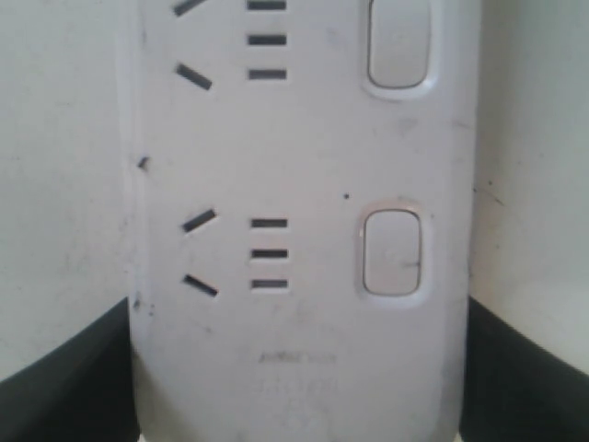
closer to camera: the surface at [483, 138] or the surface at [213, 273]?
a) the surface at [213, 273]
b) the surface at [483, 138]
a) the surface at [213, 273]

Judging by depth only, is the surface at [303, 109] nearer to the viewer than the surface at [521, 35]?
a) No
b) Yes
b) Yes

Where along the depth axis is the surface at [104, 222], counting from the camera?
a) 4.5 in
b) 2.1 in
a) 4.5 in

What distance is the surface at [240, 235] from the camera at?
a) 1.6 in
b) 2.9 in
b) 2.9 in

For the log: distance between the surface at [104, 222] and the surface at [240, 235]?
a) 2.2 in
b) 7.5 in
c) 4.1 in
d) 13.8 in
a) 2.2 in

